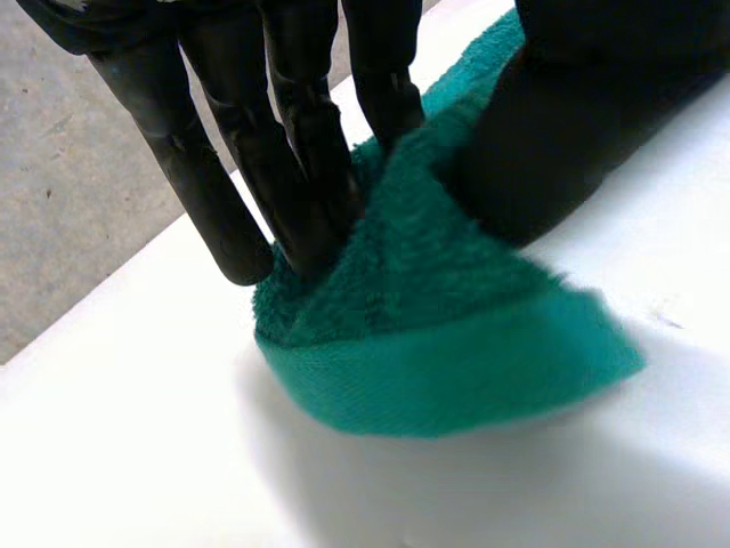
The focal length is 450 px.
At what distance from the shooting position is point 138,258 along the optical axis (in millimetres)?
470

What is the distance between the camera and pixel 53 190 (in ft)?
1.491

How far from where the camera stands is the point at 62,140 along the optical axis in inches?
17.84

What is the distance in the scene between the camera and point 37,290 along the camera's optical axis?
0.458m

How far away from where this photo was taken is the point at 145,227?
1.672 ft

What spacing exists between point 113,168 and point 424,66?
34.5cm

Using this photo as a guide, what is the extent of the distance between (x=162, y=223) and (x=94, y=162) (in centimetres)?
9.1

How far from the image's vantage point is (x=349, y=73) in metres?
0.630

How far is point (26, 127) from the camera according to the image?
435 mm

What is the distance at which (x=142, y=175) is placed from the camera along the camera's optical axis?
1.641 ft

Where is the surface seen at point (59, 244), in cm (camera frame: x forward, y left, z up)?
(46.4, 32.0, 3.5)

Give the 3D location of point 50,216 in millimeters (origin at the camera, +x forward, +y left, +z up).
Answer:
(456, 324, 63)

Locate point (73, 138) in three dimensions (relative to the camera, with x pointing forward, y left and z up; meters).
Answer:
(0.458, 0.302, 0.144)

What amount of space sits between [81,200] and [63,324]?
0.134m

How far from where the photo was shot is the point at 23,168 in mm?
438

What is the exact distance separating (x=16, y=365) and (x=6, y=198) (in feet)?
0.539
